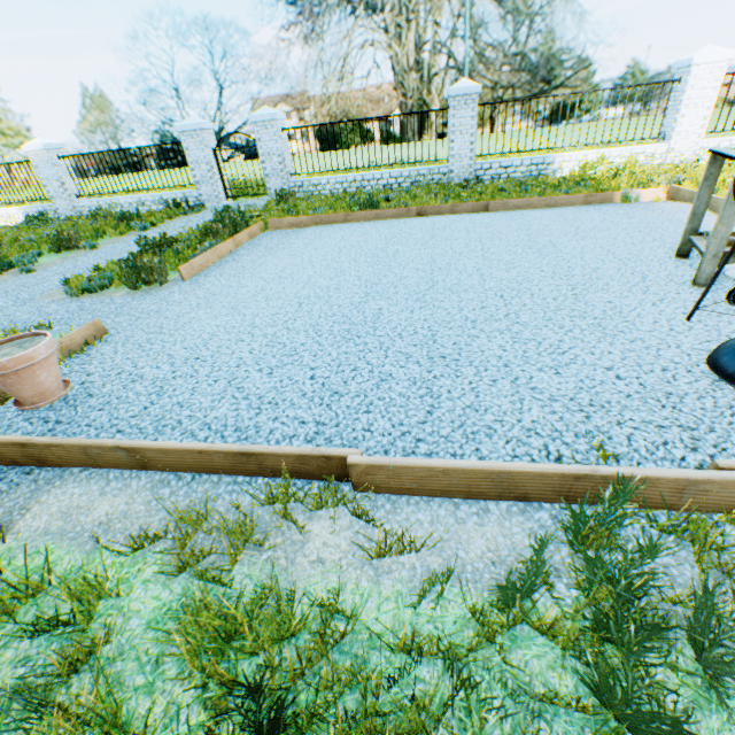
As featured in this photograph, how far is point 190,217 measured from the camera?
1060cm

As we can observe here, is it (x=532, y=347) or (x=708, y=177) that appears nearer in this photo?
(x=532, y=347)

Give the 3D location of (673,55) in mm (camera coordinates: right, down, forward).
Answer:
(36878, -37570, 44281)

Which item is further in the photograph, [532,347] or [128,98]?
[128,98]

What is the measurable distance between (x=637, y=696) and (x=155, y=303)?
5.33m

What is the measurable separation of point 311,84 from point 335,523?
68.2 meters

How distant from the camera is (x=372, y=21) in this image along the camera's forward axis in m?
50.0

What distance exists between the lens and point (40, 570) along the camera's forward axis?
1778 mm

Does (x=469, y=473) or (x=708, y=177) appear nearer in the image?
(x=469, y=473)

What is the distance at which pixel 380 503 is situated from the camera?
1.88 m

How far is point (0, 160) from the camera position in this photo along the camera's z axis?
4809 centimetres

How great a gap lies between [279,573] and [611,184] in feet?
29.9

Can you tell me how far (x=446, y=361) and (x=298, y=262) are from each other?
3.35 m

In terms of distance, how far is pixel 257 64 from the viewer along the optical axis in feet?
171

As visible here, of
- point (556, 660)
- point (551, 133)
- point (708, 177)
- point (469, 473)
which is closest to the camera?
point (556, 660)

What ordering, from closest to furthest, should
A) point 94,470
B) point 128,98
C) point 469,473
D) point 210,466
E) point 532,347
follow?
point 469,473, point 210,466, point 94,470, point 532,347, point 128,98

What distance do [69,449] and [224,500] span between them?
1.01 metres

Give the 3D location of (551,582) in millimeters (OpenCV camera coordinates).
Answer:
(727, 849, 1449)

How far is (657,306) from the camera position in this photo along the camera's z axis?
3037 mm

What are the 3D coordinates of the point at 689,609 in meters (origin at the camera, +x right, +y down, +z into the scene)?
(1.22, 0.91, 1.39)

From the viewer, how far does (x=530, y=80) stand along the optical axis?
167 feet

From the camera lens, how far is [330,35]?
51031mm

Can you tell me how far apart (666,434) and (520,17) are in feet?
219
